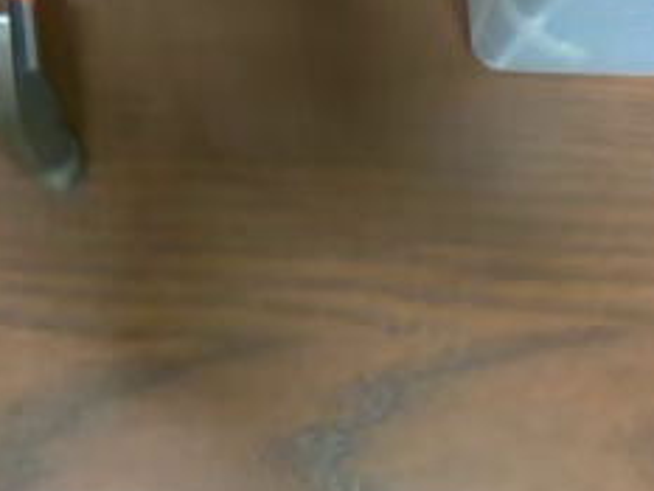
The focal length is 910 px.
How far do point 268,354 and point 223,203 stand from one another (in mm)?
46

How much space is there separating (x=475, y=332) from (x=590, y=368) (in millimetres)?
37

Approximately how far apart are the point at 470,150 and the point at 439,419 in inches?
3.23

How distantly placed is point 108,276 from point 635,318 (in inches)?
6.21

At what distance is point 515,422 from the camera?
0.27 metres

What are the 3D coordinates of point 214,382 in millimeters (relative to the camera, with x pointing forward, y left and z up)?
(263, 32, -40)

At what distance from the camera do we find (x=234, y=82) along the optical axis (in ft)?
0.91

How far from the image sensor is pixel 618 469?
26.6 cm

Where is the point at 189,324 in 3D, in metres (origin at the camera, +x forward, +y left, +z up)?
(0.265, 0.039, -0.023)

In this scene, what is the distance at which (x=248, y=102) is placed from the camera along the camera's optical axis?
277mm

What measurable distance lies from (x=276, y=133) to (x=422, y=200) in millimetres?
48

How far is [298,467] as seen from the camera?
0.855 ft

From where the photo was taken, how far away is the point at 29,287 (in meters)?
0.26

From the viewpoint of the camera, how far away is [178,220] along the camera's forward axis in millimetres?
270

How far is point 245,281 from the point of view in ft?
0.88

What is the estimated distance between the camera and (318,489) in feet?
0.85

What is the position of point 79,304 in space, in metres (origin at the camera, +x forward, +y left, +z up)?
(0.264, 0.070, -0.017)

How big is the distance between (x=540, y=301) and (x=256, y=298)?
85 millimetres
